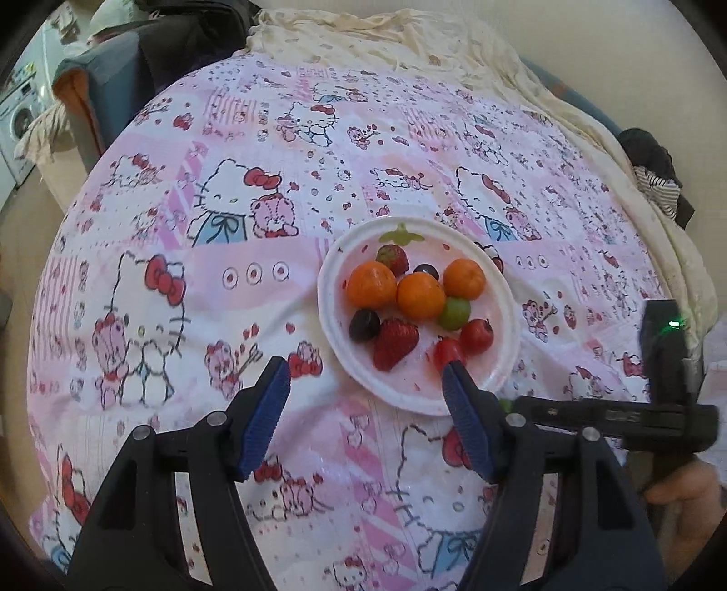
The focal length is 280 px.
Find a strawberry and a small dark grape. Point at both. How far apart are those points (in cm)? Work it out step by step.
Strawberry: pixel (397, 339), depth ≈ 21.5 cm
Small dark grape: pixel (364, 327), depth ≈ 21.8 cm
Difference across the image ≈ 2.8 cm
Depth difference = 21.8 - 21.5 = 0.3 cm
Straight-line distance = √(difference across the image² + depth difference²) = √(2.8² + 0.3²) = 2.8 cm
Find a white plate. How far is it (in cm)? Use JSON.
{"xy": [412, 386], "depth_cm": 21.6}
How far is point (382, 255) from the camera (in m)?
0.255
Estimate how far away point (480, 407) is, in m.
0.080
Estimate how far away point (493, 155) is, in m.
0.426
